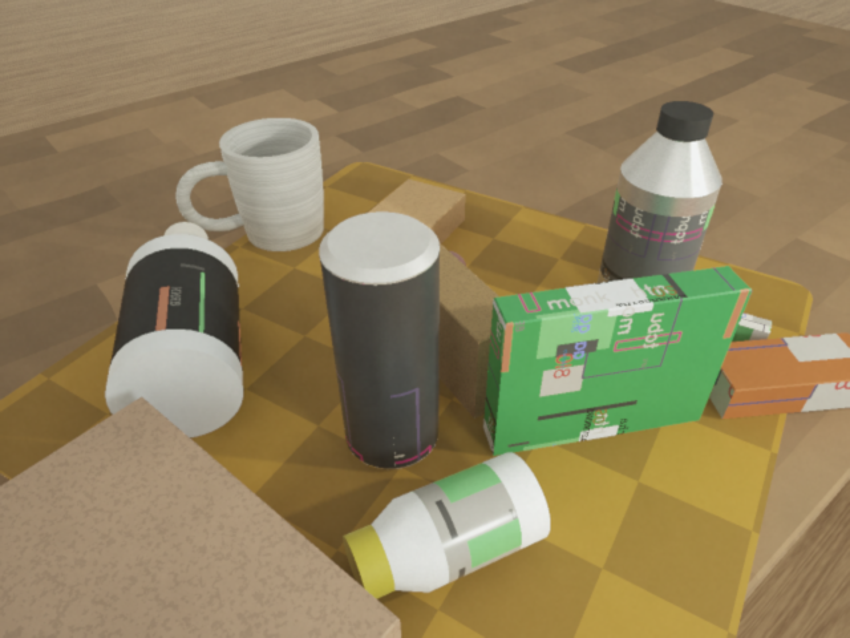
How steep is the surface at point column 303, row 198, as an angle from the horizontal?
approx. 86 degrees
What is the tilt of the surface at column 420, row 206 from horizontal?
approx. 0 degrees
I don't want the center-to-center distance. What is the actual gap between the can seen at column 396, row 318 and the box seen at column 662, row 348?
approx. 3 cm
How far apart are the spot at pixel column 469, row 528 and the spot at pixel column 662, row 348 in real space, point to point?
approx. 13 cm
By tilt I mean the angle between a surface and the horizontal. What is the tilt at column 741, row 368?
approx. 0 degrees
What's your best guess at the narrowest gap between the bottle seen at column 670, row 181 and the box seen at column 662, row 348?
approx. 7 cm
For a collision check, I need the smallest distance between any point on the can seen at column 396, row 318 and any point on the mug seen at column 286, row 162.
approx. 18 cm
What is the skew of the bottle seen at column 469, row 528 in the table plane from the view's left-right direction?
approx. 25 degrees
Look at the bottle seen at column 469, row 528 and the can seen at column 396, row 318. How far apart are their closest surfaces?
approx. 3 cm
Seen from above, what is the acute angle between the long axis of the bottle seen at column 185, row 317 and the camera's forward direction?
approx. 14 degrees
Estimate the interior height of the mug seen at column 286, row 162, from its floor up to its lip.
approx. 8 cm
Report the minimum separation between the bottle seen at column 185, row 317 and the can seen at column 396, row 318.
approx. 6 cm
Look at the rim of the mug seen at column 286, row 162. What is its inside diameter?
approx. 6 cm
